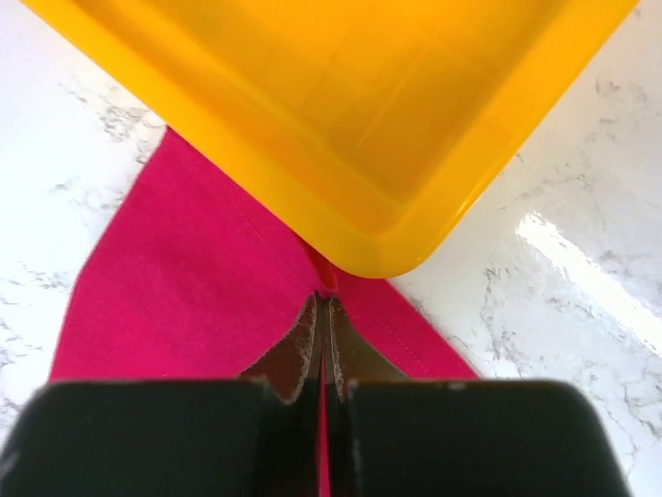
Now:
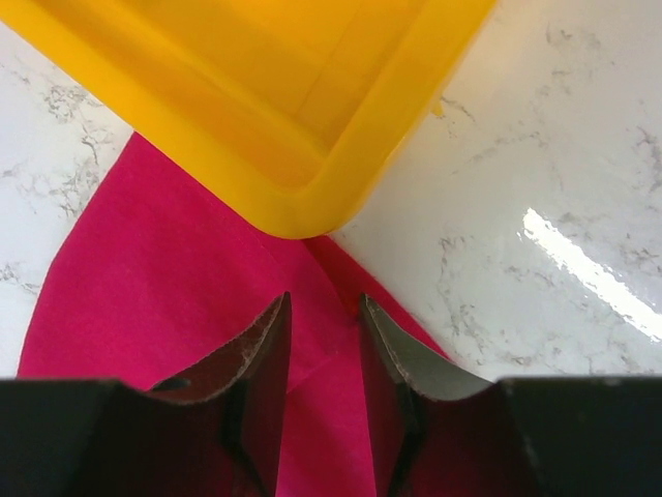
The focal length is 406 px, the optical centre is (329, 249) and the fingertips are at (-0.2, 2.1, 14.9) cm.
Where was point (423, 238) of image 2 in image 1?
[468, 268]
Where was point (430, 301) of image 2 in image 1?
[473, 327]
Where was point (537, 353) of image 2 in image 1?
[574, 379]
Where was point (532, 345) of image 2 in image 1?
[569, 371]
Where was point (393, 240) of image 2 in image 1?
[439, 268]
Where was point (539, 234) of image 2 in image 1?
[581, 269]
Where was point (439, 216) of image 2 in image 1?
[485, 248]
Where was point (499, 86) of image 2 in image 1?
[548, 130]
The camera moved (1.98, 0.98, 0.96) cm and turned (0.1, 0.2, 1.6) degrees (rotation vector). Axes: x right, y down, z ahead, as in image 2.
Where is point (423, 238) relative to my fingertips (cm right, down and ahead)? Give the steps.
In image 1: (468, 268)
Lens distortion: small
With the camera's turn undone = (468, 268) rotated by (-0.1, -0.2, -1.6) degrees = (467, 265)
Parallax in x = 467 - 423 = 44 px
Pixels from centre = 467 - 329 = 138 px
Depth = (focal length * move right - pixels from centre * move ahead) / parallax = (406 * 1.98 - 138 * 0.96) / 44 = (803.88 - 132.48) / 44 = 671.4 / 44 = 15.3 cm
Right of the camera = (x - centre x) * depth / focal length = (423 - 329) * 15.3 / 406 = 3.5 cm
Down from the camera = (y - centre y) * depth / focal length = (238 - 249) * 15.3 / 406 = -0.4 cm
Offset = (right, down, depth) - fingertips = (3.5, -0.4, 15.3) - (-0.2, 2.1, 14.9) = (3.7, -2.5, 0.4) cm
Would the fingertips close on that exact spot? no
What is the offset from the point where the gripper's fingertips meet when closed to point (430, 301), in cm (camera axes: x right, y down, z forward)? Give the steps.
In image 1: (473, 327)
Lens distortion: small
With the camera's turn undone = (473, 327) rotated by (-0.1, -0.2, -1.6) degrees = (474, 324)
Parallax in x = 474 - 430 = 44 px
Pixels from centre = 474 - 329 = 145 px
Depth = (focal length * move right - pixels from centre * move ahead) / parallax = (406 * 1.98 - 145 * 0.96) / 44 = (803.88 - 139.2) / 44 = 664.68 / 44 = 15.1 cm
Right of the camera = (x - centre x) * depth / focal length = (430 - 329) * 15.1 / 406 = 3.8 cm
Down from the camera = (y - centre y) * depth / focal length = (301 - 249) * 15.1 / 406 = 1.9 cm
Offset = (right, down, depth) - fingertips = (3.8, 1.9, 15.1) - (-0.2, 2.1, 14.9) = (4.0, -0.2, 0.2) cm
Would the fingertips close on that exact spot? maybe
